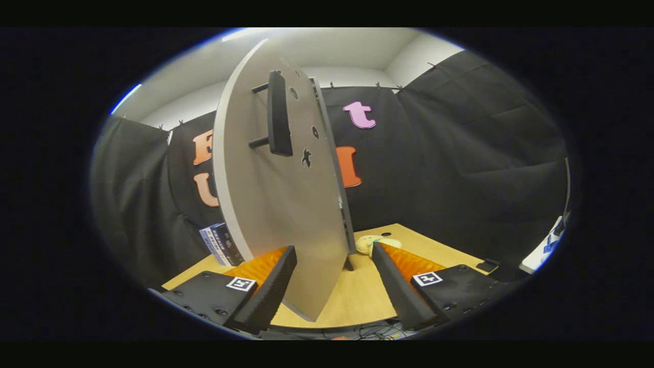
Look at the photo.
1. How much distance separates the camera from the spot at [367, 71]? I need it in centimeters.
167.6 centimeters.
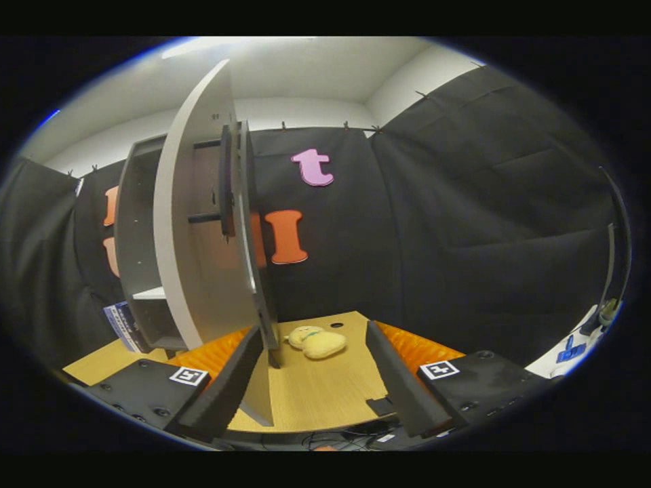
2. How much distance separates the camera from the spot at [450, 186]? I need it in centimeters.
89.9 centimeters.
